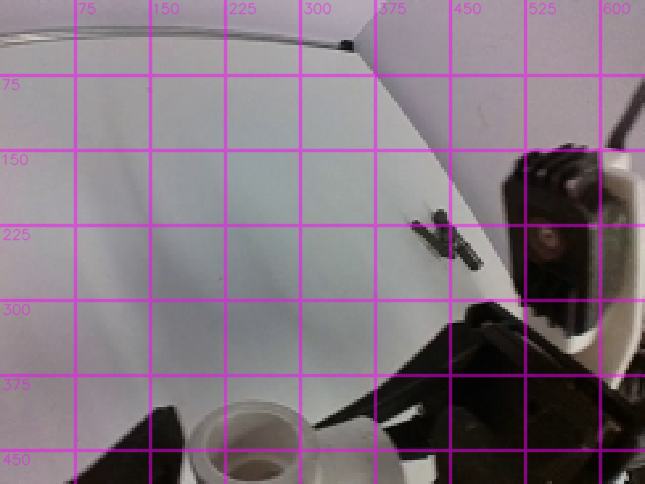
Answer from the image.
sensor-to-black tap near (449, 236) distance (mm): 530
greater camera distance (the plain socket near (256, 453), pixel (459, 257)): pixel (459, 257)
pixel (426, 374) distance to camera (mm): 137
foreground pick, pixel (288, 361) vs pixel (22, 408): pixel (22, 408)
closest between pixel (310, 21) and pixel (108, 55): pixel (108, 55)
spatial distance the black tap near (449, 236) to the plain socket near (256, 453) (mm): 479
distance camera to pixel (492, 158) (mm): 631
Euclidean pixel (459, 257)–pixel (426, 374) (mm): 449
